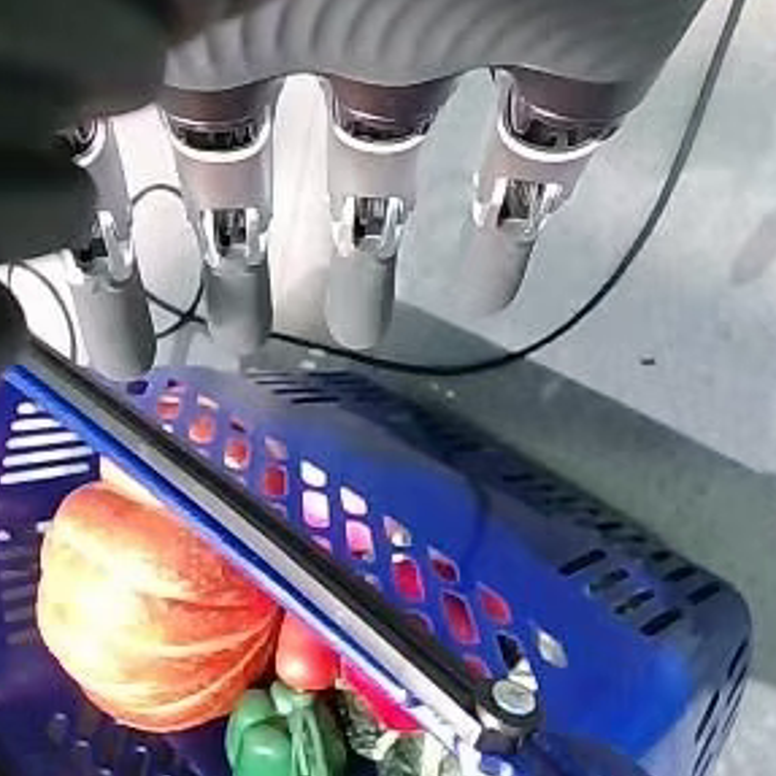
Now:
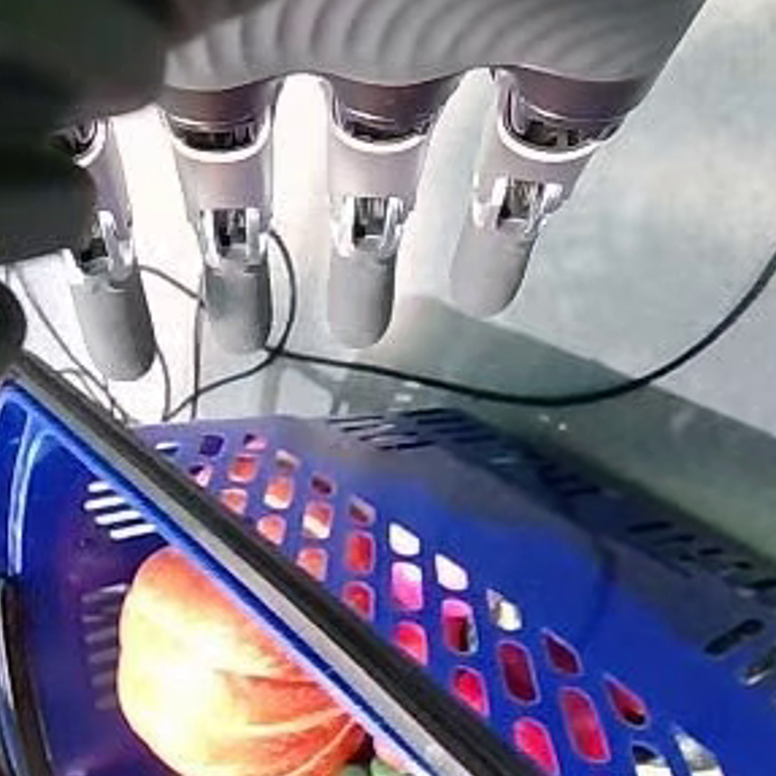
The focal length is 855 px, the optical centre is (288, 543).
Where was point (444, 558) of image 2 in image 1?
[347, 489]
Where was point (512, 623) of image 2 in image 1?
[403, 541]
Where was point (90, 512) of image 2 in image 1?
[7, 449]
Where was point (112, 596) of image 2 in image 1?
[29, 536]
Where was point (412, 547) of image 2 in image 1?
[319, 480]
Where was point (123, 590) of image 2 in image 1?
[42, 527]
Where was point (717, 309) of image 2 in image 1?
[581, 291]
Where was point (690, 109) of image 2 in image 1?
hidden
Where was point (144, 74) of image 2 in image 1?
on the gripper
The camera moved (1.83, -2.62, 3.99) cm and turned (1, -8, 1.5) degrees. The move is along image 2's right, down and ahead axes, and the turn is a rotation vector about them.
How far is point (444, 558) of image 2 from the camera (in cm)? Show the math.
Match in image 1: (347, 489)
Lens distortion: small
Without the rotation = (347, 489) rotated by (-1, 8, -1.5) degrees = (468, 500)
Shift in y = 500 - 558 = -58 px
Pixels from centre = 500 - 543 = -43 px
Depth = (focal length * move down - pixels from centre * move ahead) / shift = (855 * (-2.62) - (-43) * 3.99) / (-58) = (-2240.1 - (-171.57)) / (-58) = -2068.53 / (-58) = 35.7 cm
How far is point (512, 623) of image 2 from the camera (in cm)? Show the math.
Match in image 1: (403, 541)
Lens distortion: small
Without the rotation = (403, 541) rotated by (-1, 8, -1.5) degrees = (528, 551)
Shift in y = 551 - 623 = -72 px
Pixels from centre = 551 - 543 = 8 px
Depth = (focal length * move down - pixels from centre * move ahead) / shift = (855 * (-2.62) - 8 * 3.99) / (-72) = (-2240.1 - 31.92) / (-72) = -2272.02 / (-72) = 31.6 cm
